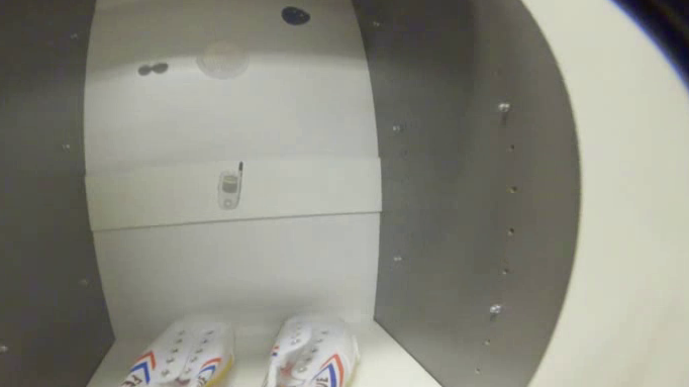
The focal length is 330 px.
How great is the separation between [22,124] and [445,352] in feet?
1.392

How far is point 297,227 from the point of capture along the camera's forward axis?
37.3 cm

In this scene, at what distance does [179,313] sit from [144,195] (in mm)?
166

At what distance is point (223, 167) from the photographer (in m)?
0.344

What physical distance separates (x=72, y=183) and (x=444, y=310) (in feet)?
1.277

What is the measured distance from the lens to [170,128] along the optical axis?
324mm

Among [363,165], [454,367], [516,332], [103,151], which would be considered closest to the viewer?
[516,332]

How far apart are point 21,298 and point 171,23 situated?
0.381m

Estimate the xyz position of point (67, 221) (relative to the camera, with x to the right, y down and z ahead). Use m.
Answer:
(-0.258, 0.017, 0.233)

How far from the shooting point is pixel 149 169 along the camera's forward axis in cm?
31.4

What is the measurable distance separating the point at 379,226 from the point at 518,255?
8.69 inches

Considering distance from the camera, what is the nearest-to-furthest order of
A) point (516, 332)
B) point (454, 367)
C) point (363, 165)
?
point (516, 332) < point (454, 367) < point (363, 165)

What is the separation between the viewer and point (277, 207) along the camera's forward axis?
1.193ft

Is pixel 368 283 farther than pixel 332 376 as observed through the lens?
Yes

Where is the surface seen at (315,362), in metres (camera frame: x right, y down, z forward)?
(-0.018, 0.158, 0.240)

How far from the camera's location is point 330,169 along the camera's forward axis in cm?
38.5

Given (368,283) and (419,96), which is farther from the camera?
(368,283)

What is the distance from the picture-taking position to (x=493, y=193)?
230mm

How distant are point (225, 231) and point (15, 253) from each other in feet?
0.733

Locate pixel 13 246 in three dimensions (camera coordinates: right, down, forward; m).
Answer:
(-0.225, 0.027, 0.141)

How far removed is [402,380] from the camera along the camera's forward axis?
0.256 m

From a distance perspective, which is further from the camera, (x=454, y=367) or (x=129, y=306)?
(x=129, y=306)

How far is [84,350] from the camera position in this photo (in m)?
0.208
